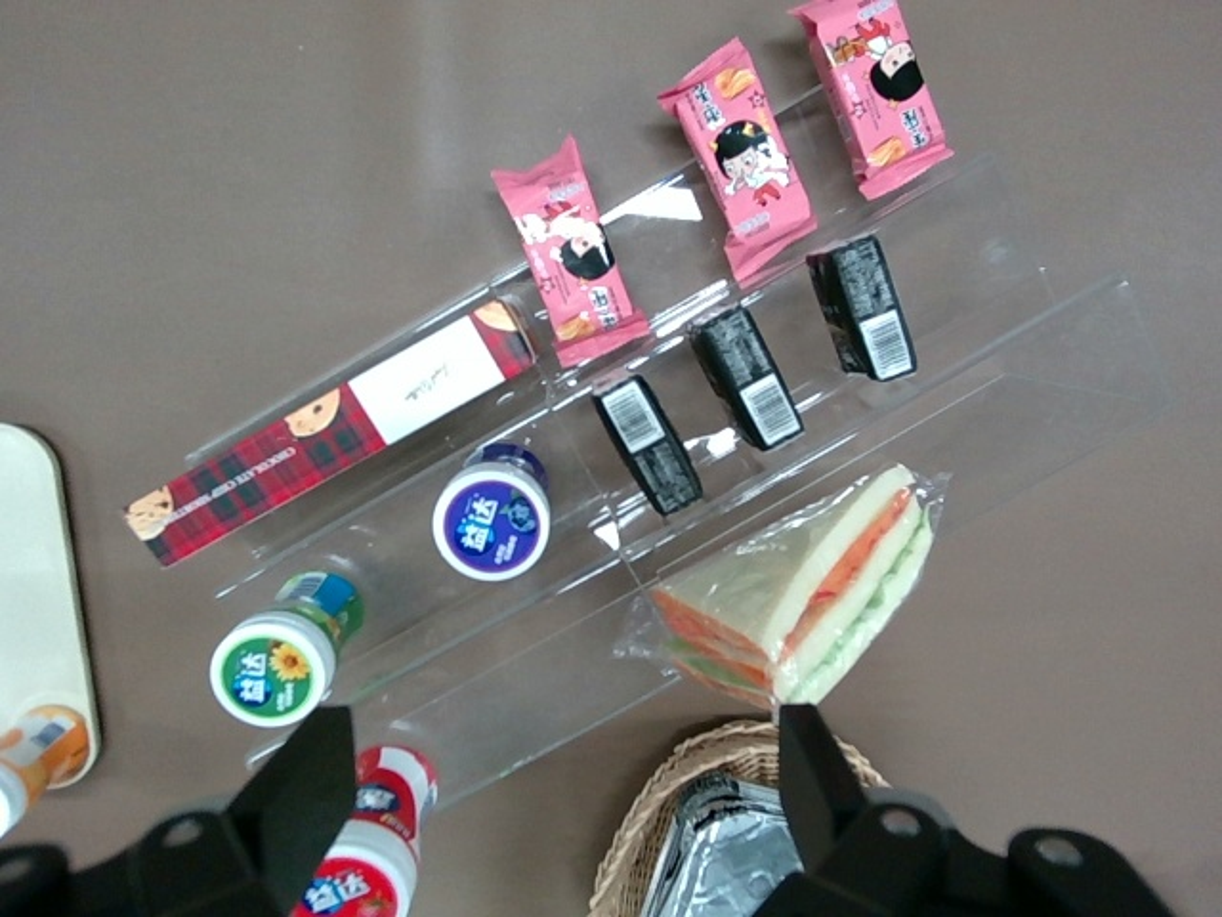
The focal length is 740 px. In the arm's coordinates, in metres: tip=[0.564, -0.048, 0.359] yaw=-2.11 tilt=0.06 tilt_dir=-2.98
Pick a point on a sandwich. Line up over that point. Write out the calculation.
Sandwich: pixel (770, 619)
Going straight down, the gripper lands at: (587, 448)
Error right in the picture ≈ 0.073 m
Error up in the picture ≈ -0.034 m
Picture right, in the arm's axes = (cos(yaw), sin(yaw)) = (cos(-2.11), sin(-2.11)) = (-0.513, -0.858)
Picture up, in the arm's axes = (-sin(yaw), cos(yaw)) = (0.858, -0.513)
Move = error right × picture right + error up × picture up = 0.073 × (-0.513, -0.858) + (-0.034) × (0.858, -0.513) = (-0.067, -0.045) m
Target = tip + move = (0.564, -0.048) + (-0.067, -0.045) = (0.497, -0.093) m
Distance to move = √((-0.067)² + (-0.045)²) = 0.081 m
Lined up to begin with (within 0.02 m)? 0.081 ≥ 0.02, so no
